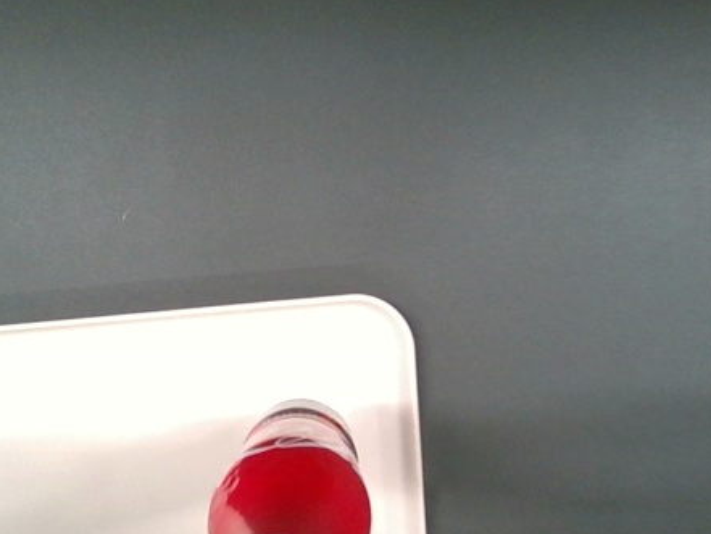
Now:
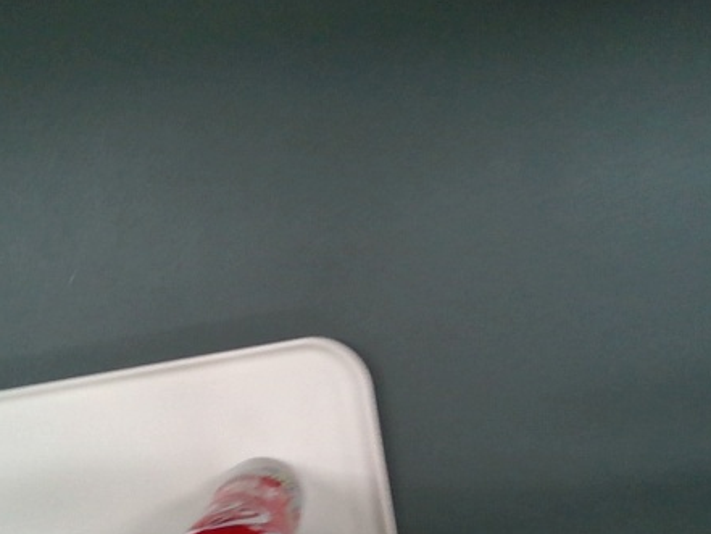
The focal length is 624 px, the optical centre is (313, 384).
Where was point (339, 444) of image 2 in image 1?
[375, 399]
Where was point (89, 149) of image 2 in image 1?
[156, 87]
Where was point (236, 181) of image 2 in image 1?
[299, 133]
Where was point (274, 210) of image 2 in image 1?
[334, 166]
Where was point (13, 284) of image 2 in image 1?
[68, 216]
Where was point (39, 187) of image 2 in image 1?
[102, 121]
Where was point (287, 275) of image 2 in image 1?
[341, 230]
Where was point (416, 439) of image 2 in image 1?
[449, 400]
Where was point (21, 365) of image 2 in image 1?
[69, 297]
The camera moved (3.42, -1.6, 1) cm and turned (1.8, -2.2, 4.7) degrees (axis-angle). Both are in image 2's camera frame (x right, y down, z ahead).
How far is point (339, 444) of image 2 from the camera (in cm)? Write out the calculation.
In image 1: (375, 399)
Lens distortion: small
Without the rotation = (375, 399) rotated by (-1.8, 2.2, -4.7) degrees = (401, 413)
Disparity in x = 401 − 339 = 62 px
Pixels from centre = 401 − 313 = 88 px
Depth = (focal length × move right − pixels from centre × move ahead) / disparity = (624 × 3.42 − 88 × 1) / 62 = (2134.08 − 88) / 62 = 2046.08 / 62 = 33.0 cm
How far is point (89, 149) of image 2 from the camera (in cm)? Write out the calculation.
In image 1: (156, 87)
Lens distortion: small
Without the rotation = (156, 87) rotated by (-1.8, 2.2, -4.7) degrees = (161, 126)
Disparity in x = 161 − 89 = 72 px
Pixels from centre = 161 − 313 = -152 px
Depth = (focal length × move right − pixels from centre × move ahead) / disparity = (624 × 3.42 − (-152) × 1) / 72 = (2134.08 − (-152)) / 72 = 2286.08 / 72 = 31.8 cm
